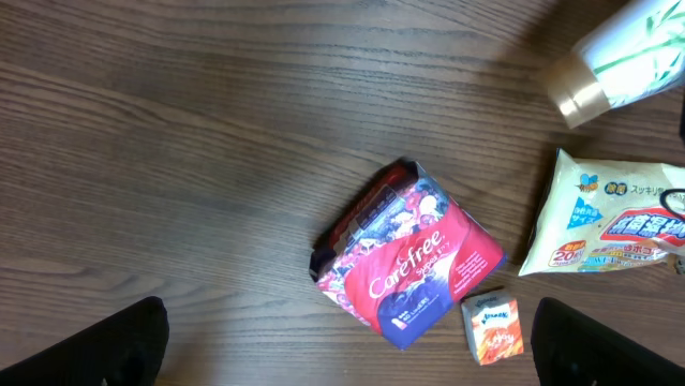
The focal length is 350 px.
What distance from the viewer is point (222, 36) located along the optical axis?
0.865ft

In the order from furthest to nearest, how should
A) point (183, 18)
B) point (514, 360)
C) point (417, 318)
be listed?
point (514, 360), point (417, 318), point (183, 18)

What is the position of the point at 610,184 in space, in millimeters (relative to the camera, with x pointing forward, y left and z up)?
(307, -239, 7)

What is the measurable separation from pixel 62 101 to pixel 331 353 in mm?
339

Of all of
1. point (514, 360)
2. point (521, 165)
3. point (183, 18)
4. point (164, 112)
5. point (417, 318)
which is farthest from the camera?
point (514, 360)

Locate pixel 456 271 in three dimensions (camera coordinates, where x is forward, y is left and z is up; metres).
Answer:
(0.289, -0.095, -0.066)

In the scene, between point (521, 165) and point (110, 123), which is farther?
point (521, 165)

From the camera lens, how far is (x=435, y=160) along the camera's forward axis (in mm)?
317

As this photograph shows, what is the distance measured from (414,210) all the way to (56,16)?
0.29m

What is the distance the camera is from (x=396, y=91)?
11.53 inches

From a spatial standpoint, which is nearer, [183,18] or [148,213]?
[183,18]

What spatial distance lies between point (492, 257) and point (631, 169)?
0.16m

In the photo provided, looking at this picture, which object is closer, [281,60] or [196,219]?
[281,60]

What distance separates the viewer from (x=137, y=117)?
27.6 cm

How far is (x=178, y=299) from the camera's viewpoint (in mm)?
336

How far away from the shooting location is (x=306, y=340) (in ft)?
1.22

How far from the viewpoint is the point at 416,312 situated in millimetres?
300

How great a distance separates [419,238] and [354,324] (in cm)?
15.0

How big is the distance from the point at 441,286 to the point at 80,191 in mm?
313

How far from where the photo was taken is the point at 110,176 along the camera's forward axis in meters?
0.29

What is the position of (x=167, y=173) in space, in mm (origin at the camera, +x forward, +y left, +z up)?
(294, 148, 17)

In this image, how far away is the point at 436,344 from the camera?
1.291 ft

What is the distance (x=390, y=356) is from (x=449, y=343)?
6.9cm
